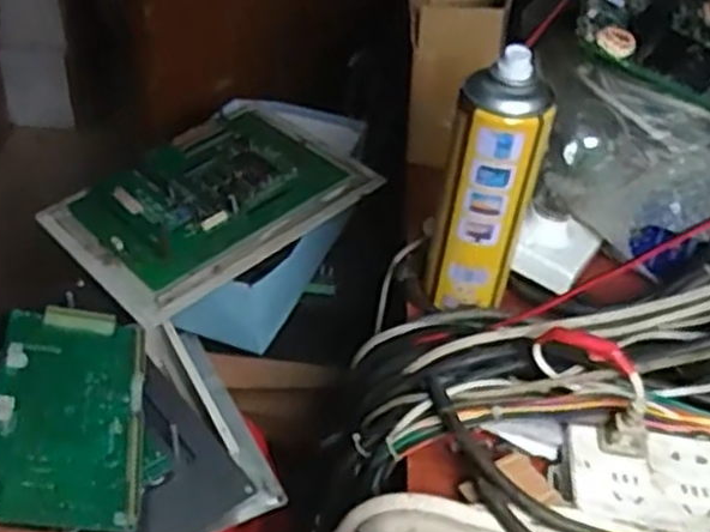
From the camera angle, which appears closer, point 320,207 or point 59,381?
point 59,381

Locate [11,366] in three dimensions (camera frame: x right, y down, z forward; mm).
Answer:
(-283, 81, 687)

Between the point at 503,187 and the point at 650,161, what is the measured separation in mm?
182

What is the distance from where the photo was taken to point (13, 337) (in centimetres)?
70.2

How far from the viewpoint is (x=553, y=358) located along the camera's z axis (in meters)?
0.633

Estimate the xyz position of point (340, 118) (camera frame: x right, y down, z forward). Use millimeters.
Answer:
(-21, -177, 1010)

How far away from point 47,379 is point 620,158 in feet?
1.647

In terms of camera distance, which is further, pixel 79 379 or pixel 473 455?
pixel 79 379

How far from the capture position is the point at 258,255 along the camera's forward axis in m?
0.832

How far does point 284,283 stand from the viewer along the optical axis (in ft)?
2.807

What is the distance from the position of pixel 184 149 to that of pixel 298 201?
0.491 feet

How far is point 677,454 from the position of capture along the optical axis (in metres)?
0.587

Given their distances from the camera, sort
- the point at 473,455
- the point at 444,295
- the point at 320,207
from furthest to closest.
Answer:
1. the point at 320,207
2. the point at 444,295
3. the point at 473,455

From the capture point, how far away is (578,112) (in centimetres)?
67.1

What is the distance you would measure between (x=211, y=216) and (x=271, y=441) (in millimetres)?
330

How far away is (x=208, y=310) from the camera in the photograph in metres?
0.815

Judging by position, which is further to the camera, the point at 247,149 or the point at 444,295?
the point at 247,149

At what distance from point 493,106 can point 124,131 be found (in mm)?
1156

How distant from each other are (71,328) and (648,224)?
1.579 feet

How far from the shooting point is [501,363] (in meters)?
0.622

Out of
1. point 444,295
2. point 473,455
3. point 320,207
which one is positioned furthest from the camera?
point 320,207

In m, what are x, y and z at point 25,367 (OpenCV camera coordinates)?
(-0.273, 0.082, 0.692)

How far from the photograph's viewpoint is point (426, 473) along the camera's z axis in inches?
23.18
